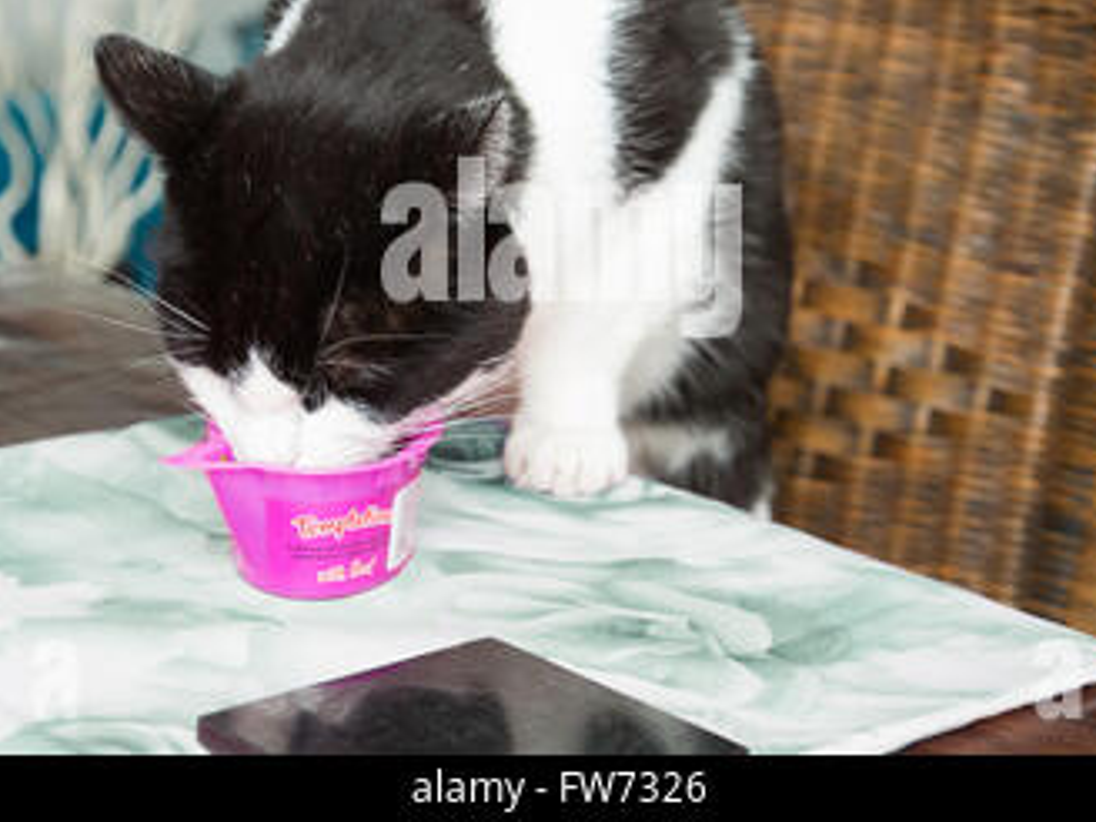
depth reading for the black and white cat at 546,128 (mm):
940
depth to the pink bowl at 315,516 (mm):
777
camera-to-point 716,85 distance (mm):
1042
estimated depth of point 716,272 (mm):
1053
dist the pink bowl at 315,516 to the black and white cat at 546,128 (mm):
224
